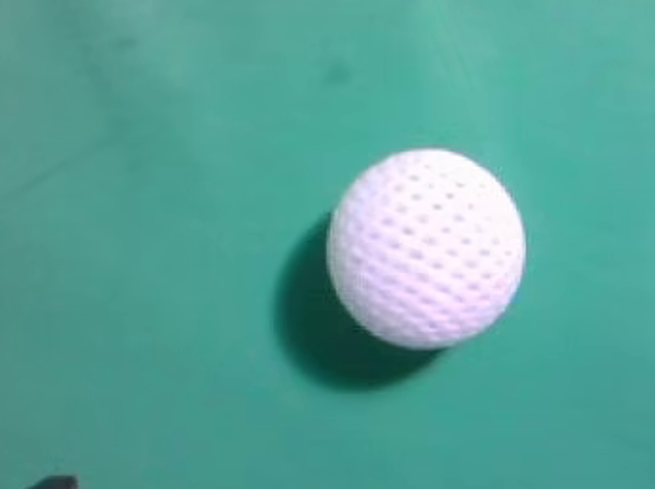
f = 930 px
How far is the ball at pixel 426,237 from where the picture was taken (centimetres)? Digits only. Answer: 17.1
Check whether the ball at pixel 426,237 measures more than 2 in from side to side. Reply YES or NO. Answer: NO
